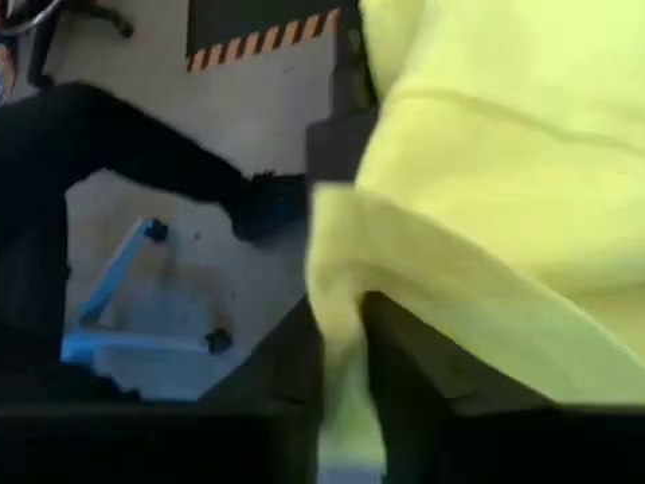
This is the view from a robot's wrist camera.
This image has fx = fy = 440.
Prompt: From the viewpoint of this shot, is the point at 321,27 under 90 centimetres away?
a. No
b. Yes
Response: a

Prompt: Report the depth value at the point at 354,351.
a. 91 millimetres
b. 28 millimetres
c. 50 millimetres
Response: a

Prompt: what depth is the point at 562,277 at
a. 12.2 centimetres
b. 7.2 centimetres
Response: a

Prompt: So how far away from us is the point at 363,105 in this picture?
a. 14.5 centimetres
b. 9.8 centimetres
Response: a

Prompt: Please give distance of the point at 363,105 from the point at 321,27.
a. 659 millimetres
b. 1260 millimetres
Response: b

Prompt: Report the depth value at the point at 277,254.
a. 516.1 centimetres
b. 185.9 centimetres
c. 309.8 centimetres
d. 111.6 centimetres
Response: d

